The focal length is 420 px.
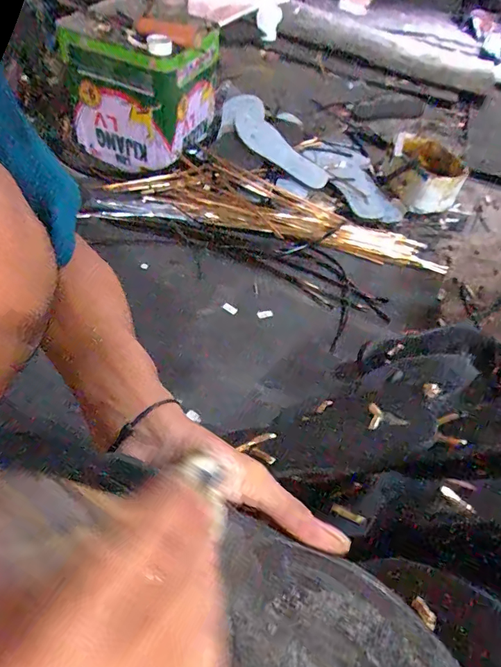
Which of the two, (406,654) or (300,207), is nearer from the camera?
(406,654)

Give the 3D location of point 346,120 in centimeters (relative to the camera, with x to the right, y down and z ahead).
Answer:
(27.6, -61.3, 122.0)

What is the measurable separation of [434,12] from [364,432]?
6.628ft

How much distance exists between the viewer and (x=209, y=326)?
26.27 inches

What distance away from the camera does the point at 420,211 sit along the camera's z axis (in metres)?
0.965

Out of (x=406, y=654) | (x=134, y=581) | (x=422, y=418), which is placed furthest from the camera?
(x=422, y=418)

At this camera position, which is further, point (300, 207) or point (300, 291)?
point (300, 207)

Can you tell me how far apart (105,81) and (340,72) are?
90.6 cm

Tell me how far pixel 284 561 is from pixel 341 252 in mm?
680

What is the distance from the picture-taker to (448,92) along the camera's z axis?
4.200 feet

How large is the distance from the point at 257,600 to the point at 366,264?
2.262 ft

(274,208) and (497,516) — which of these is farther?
(274,208)

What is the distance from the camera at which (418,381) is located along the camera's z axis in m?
0.559

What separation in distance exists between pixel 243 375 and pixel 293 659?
421mm

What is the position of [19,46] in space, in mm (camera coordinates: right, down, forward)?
(-454, -563, 834)

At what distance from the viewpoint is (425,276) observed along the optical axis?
0.820m

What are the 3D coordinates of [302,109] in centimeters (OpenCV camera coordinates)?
(16.0, -69.3, 131.2)

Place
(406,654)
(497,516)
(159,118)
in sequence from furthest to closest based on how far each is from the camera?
(159,118) > (497,516) > (406,654)

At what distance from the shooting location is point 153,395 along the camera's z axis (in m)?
0.276

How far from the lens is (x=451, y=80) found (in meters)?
1.396

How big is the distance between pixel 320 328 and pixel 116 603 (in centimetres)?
56.7

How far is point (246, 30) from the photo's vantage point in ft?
5.279

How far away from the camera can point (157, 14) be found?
2.790ft
